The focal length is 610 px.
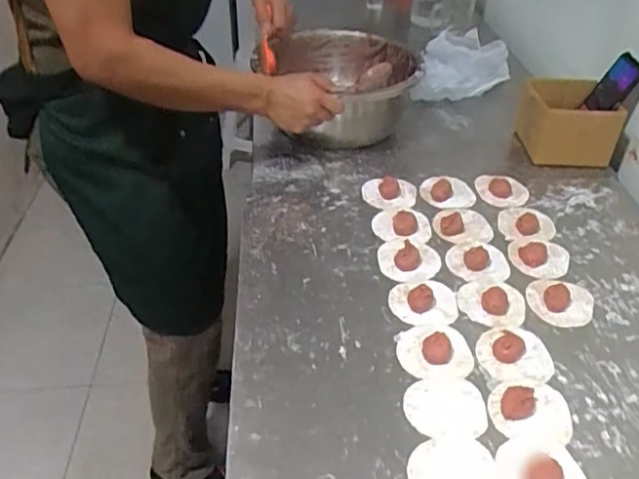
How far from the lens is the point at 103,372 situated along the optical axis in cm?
166.3

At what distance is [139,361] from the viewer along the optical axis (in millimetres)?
1660

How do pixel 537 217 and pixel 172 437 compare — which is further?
pixel 172 437

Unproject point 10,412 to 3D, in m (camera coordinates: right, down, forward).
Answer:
(-0.798, 0.447, 1.624)

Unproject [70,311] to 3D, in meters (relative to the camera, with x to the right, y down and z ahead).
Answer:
(-0.721, 0.210, 1.815)

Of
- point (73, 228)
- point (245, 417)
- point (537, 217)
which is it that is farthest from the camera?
point (73, 228)

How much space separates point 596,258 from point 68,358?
1.437m

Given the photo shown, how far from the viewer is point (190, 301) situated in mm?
1171

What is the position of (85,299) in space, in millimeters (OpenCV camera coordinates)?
(-685, 175, 1829)

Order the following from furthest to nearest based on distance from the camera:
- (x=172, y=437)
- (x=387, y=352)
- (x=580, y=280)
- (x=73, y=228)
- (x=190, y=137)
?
(x=73, y=228), (x=172, y=437), (x=190, y=137), (x=580, y=280), (x=387, y=352)

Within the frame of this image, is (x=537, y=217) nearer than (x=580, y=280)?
No

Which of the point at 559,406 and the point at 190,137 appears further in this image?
the point at 190,137

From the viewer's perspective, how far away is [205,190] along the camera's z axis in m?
1.084

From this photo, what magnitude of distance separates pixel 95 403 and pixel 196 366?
592 millimetres

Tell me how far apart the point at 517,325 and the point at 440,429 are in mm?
182

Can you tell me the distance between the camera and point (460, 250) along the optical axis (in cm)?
81.0

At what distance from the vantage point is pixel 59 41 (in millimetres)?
892

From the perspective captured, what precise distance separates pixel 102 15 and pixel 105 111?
7.50 inches

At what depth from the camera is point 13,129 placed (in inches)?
40.59

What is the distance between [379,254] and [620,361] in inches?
12.55

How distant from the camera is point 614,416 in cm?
61.0

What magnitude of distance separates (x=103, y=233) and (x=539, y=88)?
2.616 feet

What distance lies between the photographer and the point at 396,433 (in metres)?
0.592
